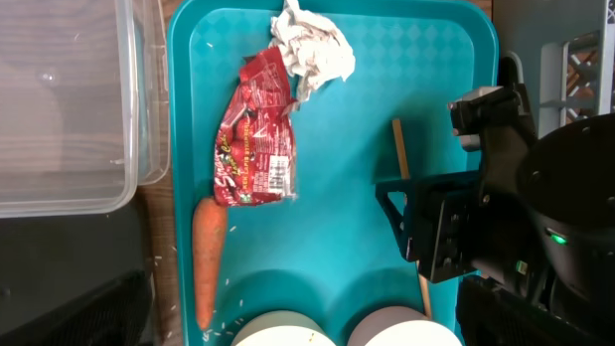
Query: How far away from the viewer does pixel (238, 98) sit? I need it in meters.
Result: 0.272m
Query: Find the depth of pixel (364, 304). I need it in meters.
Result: 0.340m
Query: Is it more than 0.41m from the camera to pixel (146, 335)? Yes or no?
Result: no
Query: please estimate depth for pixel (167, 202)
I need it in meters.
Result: 0.297m
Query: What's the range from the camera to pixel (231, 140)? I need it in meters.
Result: 0.275m
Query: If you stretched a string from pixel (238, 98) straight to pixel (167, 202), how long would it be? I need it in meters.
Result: 0.117m
